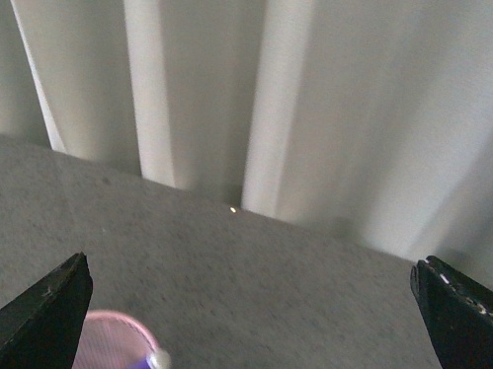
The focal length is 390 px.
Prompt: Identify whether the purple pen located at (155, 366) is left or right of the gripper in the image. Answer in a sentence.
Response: To reach the purple pen located at (155, 366), the hand has to go left.

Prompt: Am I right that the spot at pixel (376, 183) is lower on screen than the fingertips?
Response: No.

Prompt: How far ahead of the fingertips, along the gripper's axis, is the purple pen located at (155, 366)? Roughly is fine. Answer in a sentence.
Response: Along where the gripper points, the separation between its tips and the purple pen located at (155, 366) is 3in.

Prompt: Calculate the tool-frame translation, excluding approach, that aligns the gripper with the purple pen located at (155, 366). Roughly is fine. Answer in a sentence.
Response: In the tool frame, pointing the fingers straight at the purple pen located at (155, 366) calls for a shift of 2in to the left and 6in down.

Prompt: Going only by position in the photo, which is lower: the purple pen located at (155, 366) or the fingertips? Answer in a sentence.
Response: The purple pen located at (155, 366) is lower in the photo.

